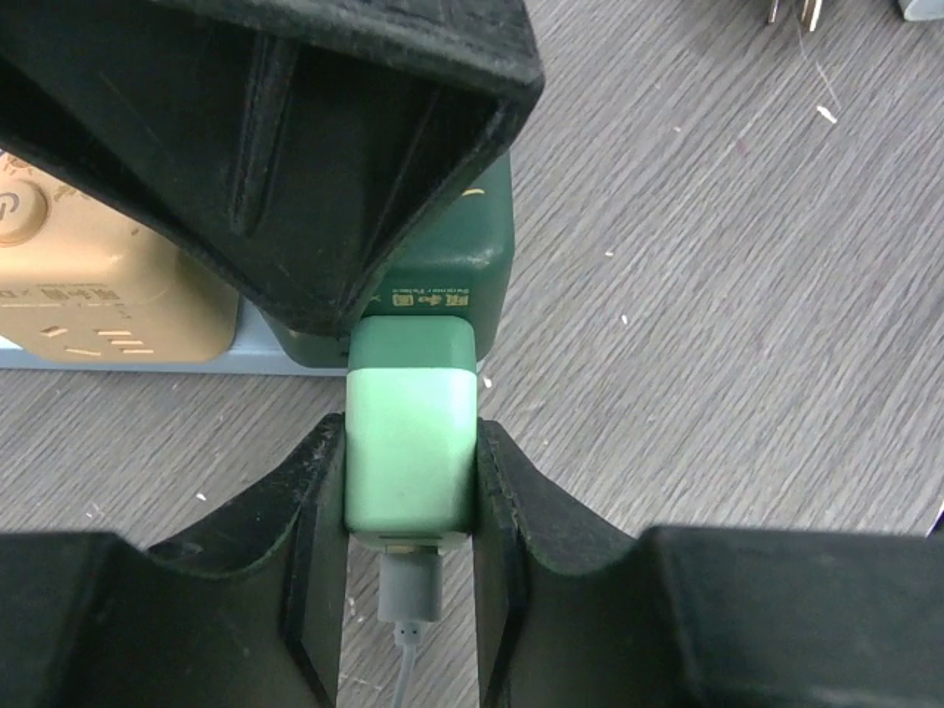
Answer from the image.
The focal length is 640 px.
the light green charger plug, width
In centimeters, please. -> 2.5 centimeters
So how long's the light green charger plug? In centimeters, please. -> 4.5 centimeters
